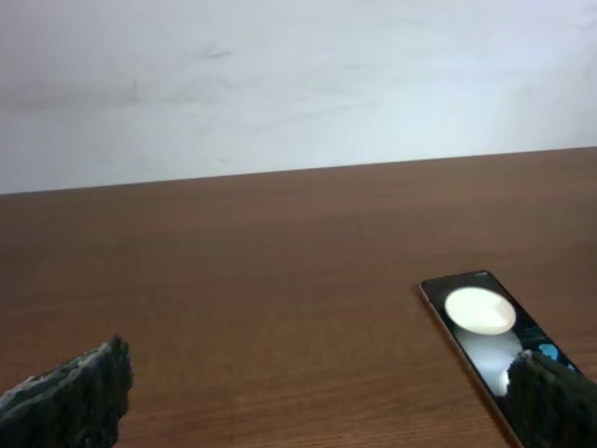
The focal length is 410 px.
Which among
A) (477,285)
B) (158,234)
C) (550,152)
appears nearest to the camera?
(477,285)

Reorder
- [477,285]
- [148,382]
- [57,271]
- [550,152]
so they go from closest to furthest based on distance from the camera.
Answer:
[148,382] → [477,285] → [57,271] → [550,152]

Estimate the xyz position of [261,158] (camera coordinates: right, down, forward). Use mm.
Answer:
(-55, -97, 622)

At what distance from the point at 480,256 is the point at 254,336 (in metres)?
0.237

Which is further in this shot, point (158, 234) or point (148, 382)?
point (158, 234)

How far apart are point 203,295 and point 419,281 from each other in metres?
0.202

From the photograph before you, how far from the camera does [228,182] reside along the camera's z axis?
607mm

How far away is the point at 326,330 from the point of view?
33.3 centimetres

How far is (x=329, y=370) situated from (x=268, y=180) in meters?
0.359

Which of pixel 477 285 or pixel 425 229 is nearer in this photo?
pixel 477 285

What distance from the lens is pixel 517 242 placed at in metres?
0.420

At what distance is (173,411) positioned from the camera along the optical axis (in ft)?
0.926

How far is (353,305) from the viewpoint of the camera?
35.6 centimetres

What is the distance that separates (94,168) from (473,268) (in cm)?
53.1

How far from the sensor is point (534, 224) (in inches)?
17.73

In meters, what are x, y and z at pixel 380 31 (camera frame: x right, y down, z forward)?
(0.109, -0.258, 0.541)

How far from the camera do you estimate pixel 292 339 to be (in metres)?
0.328

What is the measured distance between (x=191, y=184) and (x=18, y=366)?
0.332 m

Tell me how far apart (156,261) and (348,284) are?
205mm

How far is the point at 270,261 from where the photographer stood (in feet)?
1.403

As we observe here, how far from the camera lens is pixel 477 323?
32.0 cm

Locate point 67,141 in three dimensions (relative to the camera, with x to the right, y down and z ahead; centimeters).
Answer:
(-32.0, -11.5, 59.2)

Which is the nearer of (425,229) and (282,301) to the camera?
(282,301)
